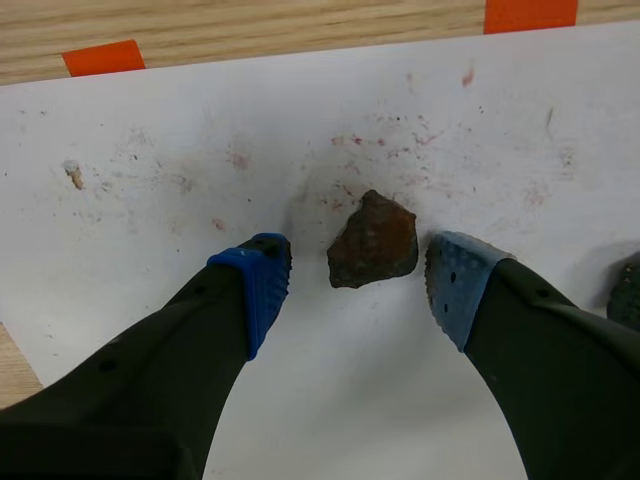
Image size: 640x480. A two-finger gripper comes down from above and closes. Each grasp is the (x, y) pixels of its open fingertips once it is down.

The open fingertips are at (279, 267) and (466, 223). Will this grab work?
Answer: Yes

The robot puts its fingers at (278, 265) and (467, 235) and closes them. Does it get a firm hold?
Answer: Yes

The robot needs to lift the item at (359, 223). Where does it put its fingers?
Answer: [[287, 246], [452, 228]]

